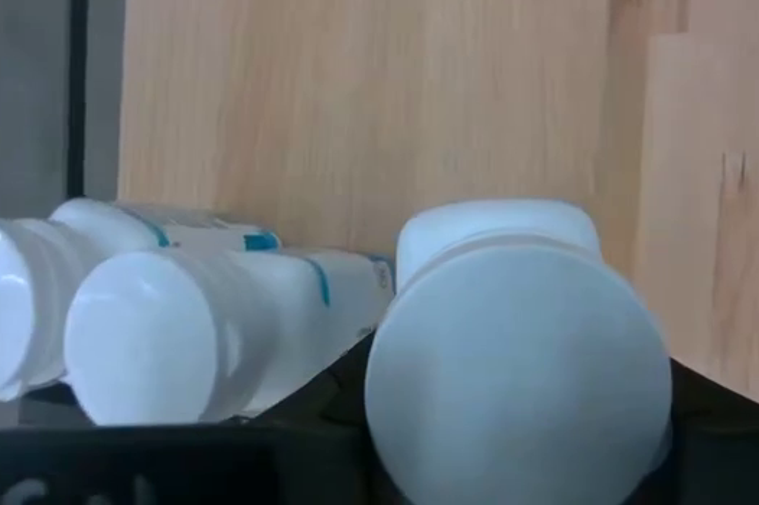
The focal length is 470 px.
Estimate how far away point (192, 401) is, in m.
0.097
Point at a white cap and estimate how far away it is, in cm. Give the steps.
Pixel: (518, 371)
Edge pixels: (368, 369), (668, 372)
Apparent span = √((668 - 368)² + (372 - 369)²) = 300 px
Physical span ≈ 4.0 cm
Depth = focal length × physical span / apparent span = 470 × 4.0 / 300 = 6.3 cm
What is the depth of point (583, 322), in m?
0.061
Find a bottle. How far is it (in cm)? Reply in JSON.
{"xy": [41, 254], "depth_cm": 10.4}
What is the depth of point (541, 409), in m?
0.061
